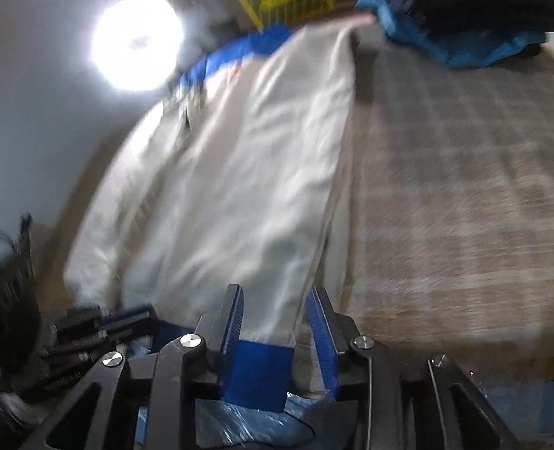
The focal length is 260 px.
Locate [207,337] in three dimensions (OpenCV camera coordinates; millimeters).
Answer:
(-23, 38, 81)

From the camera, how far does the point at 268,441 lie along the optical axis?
144mm

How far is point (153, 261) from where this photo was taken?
1.007 ft

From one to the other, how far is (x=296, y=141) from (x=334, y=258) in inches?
5.47

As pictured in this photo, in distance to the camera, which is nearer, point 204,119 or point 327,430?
point 327,430

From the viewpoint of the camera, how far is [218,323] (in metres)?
0.089

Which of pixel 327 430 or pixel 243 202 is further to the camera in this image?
pixel 243 202

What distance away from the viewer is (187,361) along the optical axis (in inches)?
2.59

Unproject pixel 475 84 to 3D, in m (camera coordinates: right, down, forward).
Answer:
(0.221, -0.154, 0.197)

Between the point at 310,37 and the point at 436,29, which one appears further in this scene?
the point at 310,37

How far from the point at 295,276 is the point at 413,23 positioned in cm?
31.9

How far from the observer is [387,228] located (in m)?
0.189

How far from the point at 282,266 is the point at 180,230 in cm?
15.5

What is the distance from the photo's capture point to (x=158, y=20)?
0.609 metres

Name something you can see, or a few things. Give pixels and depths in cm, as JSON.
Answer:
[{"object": "large white jacket", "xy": [234, 182], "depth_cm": 29.9}, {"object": "checked cover", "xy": [482, 204], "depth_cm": 15.6}, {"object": "bright lamp", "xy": [136, 41], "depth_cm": 63.6}]

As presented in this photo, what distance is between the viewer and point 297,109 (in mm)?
298

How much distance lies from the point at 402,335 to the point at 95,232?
56.3 cm

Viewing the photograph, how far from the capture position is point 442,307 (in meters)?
0.146
